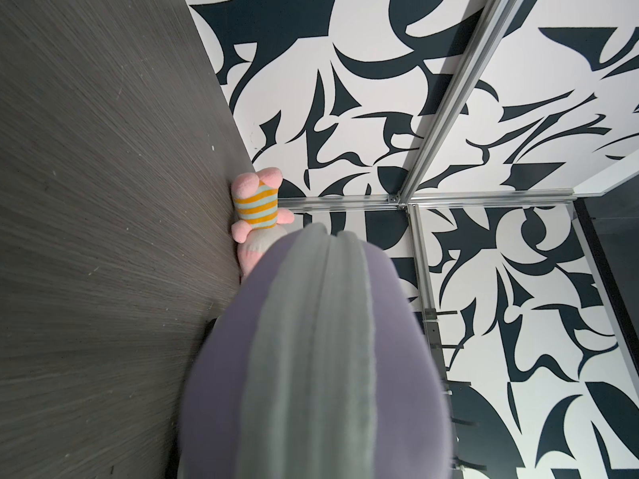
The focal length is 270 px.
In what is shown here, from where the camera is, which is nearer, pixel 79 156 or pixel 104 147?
pixel 79 156

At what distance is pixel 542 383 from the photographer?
27.68 inches

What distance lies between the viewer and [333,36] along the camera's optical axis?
15.80 inches

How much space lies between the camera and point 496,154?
2.230ft

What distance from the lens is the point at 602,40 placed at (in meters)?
0.422

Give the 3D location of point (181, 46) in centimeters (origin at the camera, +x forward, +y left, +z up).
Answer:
(30.0, 16.0, 21.1)

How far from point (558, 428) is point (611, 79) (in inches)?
28.45

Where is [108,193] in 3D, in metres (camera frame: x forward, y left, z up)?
(0.194, 0.157, 0.032)

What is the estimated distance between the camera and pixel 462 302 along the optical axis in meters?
0.769

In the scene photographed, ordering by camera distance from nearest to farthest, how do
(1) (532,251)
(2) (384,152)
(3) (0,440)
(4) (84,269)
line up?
(3) (0,440), (4) (84,269), (2) (384,152), (1) (532,251)

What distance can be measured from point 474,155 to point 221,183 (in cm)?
61.8

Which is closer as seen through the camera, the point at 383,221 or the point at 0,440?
the point at 0,440

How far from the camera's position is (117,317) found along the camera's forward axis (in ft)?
0.666

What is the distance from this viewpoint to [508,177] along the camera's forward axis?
778 millimetres

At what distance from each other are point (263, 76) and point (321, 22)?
0.129 metres

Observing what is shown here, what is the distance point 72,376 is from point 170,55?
28.7 cm

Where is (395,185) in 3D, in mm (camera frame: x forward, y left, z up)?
(809, -230, 153)

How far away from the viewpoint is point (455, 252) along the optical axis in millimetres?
818

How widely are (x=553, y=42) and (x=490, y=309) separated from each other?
1.943 feet

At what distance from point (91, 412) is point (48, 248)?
10.9cm

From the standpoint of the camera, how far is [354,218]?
0.867 meters

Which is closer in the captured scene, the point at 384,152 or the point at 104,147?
the point at 104,147

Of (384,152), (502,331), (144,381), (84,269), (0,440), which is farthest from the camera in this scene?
(502,331)
